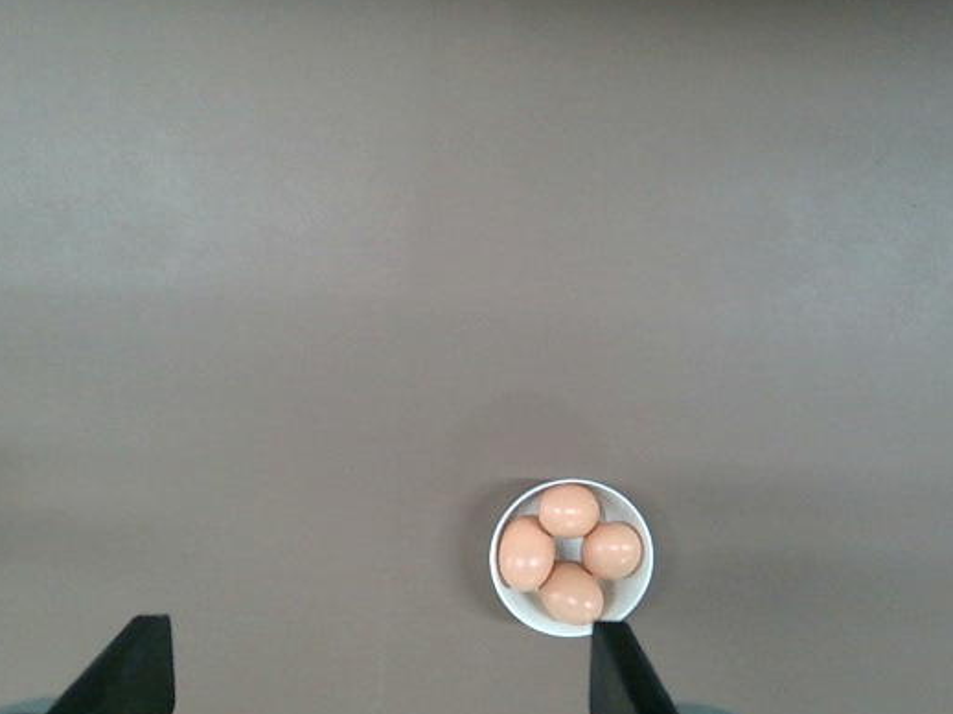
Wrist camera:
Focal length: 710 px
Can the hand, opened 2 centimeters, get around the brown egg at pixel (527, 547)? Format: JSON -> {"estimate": false}
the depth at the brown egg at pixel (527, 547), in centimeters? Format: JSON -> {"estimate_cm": 51.8}
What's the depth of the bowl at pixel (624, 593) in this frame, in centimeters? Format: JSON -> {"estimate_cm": 53.0}
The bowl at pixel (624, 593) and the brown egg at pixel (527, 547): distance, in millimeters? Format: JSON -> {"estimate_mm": 84}
